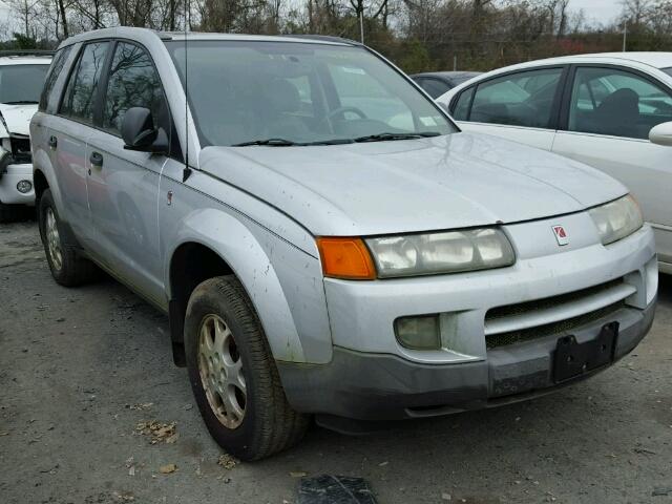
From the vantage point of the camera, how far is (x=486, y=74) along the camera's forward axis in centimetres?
579

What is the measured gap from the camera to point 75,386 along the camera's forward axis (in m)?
3.66

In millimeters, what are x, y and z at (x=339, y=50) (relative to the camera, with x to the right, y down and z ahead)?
(21, -1163, 4086)

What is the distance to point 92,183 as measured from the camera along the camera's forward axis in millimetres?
4035

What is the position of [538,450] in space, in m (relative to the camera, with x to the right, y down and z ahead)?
(0.85, 0.83, 2.96)

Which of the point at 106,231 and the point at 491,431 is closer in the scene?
the point at 491,431

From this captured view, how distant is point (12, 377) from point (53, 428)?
28.8 inches

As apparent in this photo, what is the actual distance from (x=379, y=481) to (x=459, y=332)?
0.84 metres

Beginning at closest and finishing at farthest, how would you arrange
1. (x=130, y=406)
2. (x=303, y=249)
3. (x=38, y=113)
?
1. (x=303, y=249)
2. (x=130, y=406)
3. (x=38, y=113)

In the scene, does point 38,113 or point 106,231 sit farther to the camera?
point 38,113

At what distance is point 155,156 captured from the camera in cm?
334

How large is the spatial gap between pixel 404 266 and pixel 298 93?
1.55 meters

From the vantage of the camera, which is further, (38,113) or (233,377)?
(38,113)

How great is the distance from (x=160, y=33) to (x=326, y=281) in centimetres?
205

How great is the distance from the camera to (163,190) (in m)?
3.22

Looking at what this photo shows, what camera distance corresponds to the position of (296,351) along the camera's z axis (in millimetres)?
2428

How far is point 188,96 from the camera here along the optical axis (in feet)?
10.7

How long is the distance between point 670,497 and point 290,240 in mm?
1700

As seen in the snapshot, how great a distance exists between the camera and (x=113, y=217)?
12.5 feet

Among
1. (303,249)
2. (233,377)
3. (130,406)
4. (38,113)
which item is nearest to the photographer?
(303,249)

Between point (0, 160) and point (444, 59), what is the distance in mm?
19132

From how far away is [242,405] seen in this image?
2.90m

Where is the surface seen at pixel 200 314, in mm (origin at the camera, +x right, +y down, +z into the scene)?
(-566, 260, 2943)
